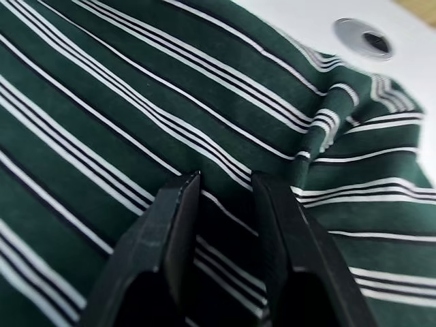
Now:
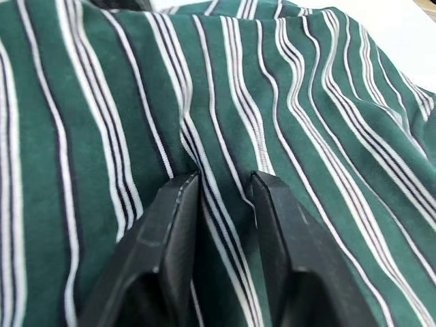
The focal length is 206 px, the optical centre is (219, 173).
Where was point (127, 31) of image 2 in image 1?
out of view
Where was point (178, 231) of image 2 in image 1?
on the gripper
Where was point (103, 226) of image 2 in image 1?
moved
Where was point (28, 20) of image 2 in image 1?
out of view
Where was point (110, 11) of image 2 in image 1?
out of view
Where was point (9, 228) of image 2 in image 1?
out of view
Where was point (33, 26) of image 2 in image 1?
out of view
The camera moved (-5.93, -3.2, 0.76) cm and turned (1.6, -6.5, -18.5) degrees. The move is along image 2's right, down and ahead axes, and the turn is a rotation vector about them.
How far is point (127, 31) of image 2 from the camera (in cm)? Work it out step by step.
In image 1: out of view, so can't triangulate
Estimated depth ≈ 9.5 cm
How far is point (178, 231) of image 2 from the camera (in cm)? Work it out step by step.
In image 1: it moves with the camera, so can't triangulate
Estimated depth ≈ 6.4 cm
